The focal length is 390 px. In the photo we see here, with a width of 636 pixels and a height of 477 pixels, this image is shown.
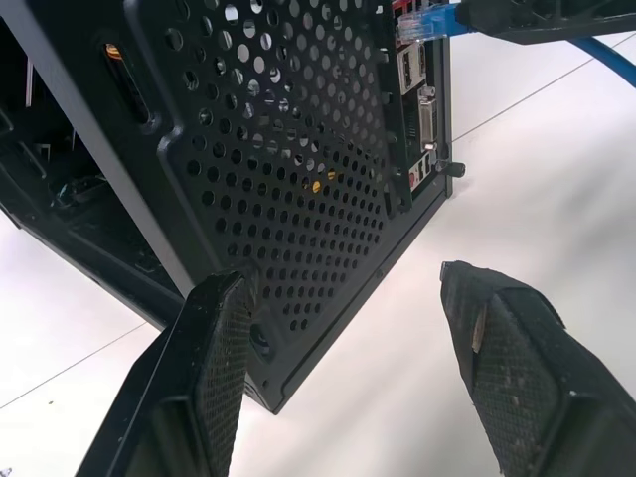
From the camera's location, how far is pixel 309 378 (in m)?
0.18

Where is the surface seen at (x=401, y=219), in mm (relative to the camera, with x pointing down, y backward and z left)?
(-12, -223, -47)

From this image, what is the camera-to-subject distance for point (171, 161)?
105 millimetres

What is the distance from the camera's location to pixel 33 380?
0.738 ft

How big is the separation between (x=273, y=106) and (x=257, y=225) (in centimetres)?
4.0

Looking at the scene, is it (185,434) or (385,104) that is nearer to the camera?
(185,434)

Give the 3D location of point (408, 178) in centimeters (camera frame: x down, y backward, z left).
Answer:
(-3.3, -20.5, -4.7)

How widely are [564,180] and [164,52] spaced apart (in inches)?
9.93

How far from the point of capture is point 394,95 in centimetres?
18.0

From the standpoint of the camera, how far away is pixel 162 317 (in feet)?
0.76

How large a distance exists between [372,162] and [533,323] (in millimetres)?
129

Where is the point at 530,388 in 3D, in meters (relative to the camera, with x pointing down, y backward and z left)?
(0.024, -0.063, -0.034)

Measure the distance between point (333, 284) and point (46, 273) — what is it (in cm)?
25.6

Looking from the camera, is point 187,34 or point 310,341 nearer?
point 187,34

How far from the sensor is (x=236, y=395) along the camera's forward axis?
85 mm

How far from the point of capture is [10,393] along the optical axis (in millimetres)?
221

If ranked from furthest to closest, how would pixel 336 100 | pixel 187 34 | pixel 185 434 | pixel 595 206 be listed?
pixel 595 206
pixel 336 100
pixel 187 34
pixel 185 434

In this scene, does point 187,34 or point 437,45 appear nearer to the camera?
point 187,34

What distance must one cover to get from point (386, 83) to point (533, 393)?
0.15 meters

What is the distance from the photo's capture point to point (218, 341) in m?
0.07

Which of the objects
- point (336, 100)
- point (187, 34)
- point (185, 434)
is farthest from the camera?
point (336, 100)

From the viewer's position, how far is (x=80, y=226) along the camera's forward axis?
0.34 metres

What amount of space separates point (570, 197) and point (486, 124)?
0.11 metres
